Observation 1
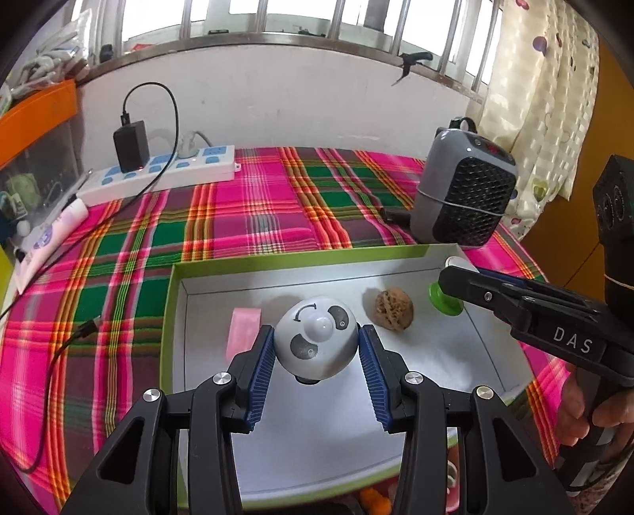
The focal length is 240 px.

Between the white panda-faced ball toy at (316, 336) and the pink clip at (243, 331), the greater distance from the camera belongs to the pink clip.
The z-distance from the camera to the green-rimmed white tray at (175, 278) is 5.5 inches.
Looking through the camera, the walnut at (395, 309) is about 6.2 inches away.
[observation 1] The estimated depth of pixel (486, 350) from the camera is 6.6 inches.
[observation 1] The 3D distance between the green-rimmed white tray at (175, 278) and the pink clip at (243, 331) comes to 2.3 inches.
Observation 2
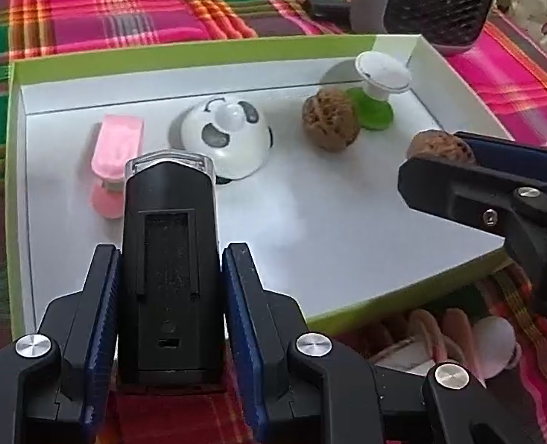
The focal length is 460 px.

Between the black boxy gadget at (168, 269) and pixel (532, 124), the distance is 12.0 inches.
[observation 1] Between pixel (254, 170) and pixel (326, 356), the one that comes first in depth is pixel (326, 356).
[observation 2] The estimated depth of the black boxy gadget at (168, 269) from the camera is 4.3 inches.
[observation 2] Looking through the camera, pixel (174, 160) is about 4.9 inches away.
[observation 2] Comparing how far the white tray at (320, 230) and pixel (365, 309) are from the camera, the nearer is pixel (365, 309).
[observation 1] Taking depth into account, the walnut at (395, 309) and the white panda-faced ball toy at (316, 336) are 2.9 inches apart.
